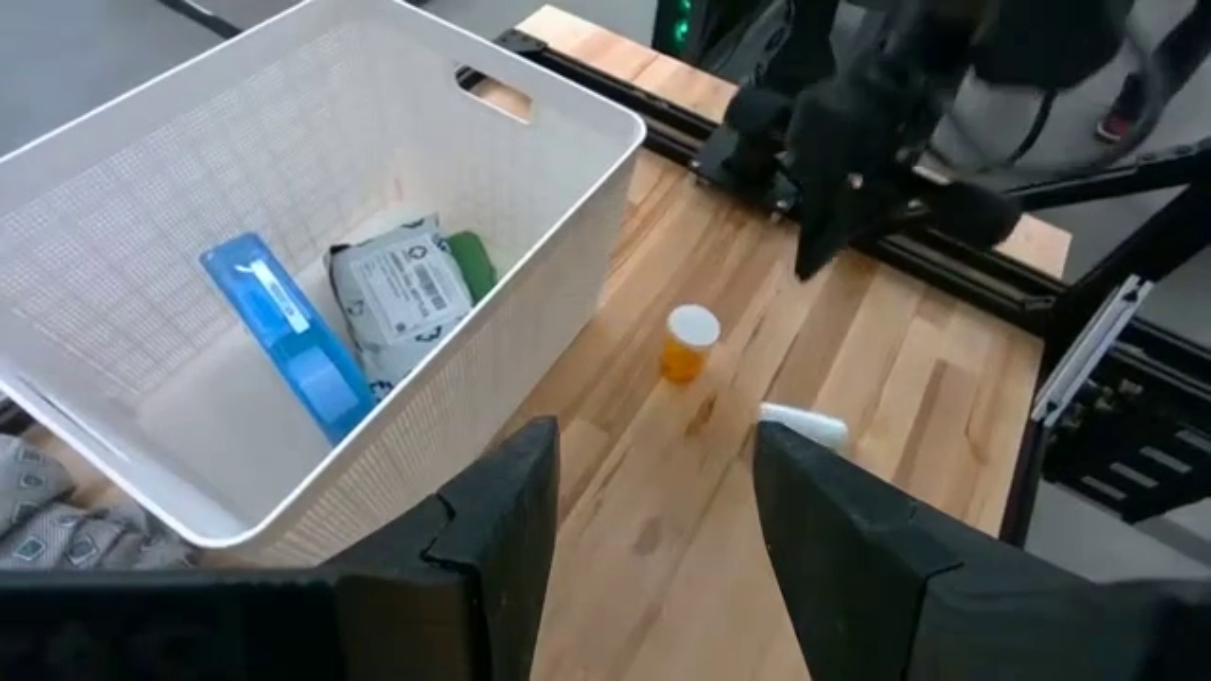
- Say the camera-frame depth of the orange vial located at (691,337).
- 20.4 in
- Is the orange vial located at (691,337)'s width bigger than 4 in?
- No
